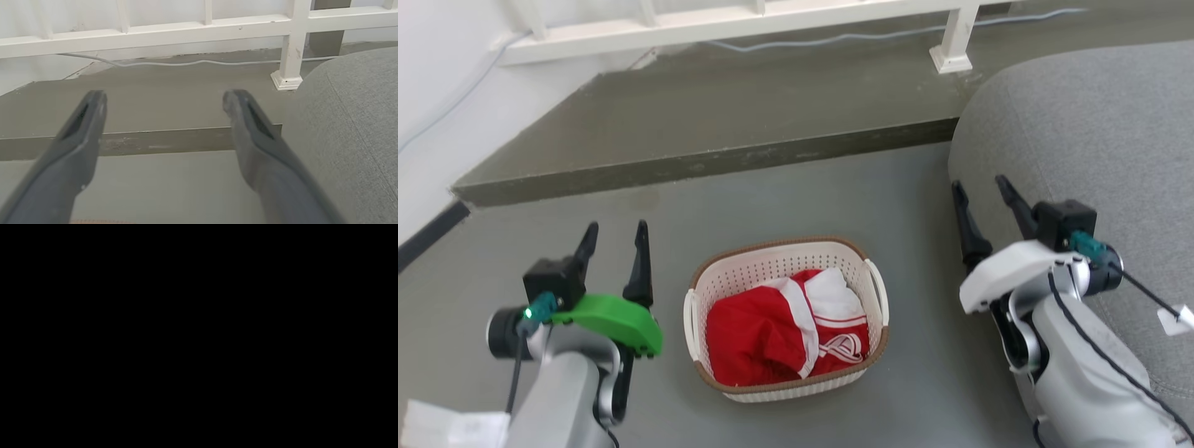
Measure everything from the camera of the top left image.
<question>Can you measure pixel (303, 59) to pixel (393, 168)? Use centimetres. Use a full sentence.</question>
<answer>Pixel (303, 59) and pixel (393, 168) sit about 64.3 centimetres from each other.</answer>
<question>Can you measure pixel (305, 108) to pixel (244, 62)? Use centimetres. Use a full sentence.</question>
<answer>Pixel (305, 108) and pixel (244, 62) sit about 48.5 centimetres from each other.</answer>
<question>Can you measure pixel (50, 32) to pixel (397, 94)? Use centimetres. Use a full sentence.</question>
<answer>Pixel (50, 32) and pixel (397, 94) sit about 68.1 centimetres from each other.</answer>
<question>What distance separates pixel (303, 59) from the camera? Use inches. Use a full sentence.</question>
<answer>Looking through the camera, pixel (303, 59) is about 35.5 inches away.</answer>
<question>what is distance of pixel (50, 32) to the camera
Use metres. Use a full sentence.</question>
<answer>From where the picture was taken, pixel (50, 32) is about 0.687 metres away.</answer>
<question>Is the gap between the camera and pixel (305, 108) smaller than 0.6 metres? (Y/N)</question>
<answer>Y.</answer>
